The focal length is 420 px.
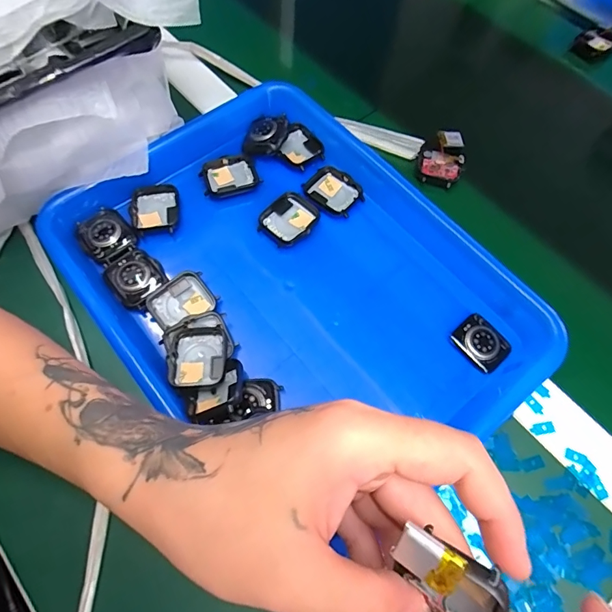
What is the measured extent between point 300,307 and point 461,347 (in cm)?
12.2

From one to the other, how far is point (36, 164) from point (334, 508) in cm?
31.2

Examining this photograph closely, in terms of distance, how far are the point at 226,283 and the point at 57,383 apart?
0.528 ft

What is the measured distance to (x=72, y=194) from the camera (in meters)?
0.330

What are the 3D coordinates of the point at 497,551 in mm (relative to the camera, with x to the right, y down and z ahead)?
(63, 81, 139)

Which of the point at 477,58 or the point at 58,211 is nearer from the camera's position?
the point at 58,211

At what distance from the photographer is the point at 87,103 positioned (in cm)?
27.5

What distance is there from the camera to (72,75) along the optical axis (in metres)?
0.267

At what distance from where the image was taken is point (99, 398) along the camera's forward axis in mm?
179

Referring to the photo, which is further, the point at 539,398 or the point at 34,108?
the point at 539,398

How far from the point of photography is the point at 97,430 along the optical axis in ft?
0.546

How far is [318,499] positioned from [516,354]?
0.219 metres

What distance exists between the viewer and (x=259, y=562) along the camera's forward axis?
0.137 meters

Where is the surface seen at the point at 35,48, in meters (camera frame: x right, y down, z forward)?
(-0.161, -0.154, 0.253)

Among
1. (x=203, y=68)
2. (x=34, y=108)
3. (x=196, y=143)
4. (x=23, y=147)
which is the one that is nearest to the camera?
(x=34, y=108)

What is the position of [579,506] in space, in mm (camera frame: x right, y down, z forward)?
(176, 130, 273)

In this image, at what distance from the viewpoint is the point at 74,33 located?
0.264m

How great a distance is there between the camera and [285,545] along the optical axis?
0.138 meters

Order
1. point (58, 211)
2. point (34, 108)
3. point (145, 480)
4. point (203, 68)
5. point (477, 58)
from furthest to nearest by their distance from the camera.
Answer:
point (477, 58), point (203, 68), point (58, 211), point (34, 108), point (145, 480)

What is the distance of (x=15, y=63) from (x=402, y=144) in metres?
0.293

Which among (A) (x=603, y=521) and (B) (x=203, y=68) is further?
(B) (x=203, y=68)

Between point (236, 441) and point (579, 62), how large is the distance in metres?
0.562

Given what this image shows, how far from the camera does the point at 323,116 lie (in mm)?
381
